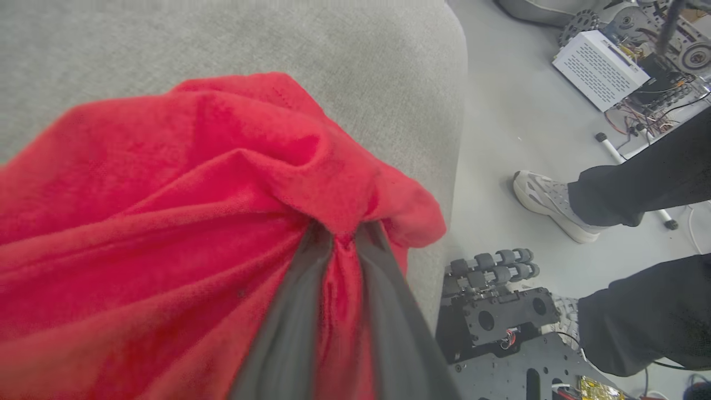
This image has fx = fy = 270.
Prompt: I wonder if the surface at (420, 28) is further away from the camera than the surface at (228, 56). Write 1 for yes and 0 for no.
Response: 1

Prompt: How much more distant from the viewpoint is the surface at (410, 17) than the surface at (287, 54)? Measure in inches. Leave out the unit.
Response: 3.4

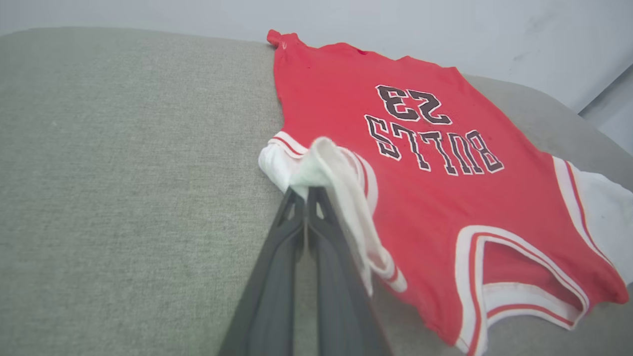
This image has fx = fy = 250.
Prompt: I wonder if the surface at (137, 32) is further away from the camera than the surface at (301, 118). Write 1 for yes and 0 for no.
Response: 1

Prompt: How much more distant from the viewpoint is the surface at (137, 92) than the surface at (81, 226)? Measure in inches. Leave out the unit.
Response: 3.3

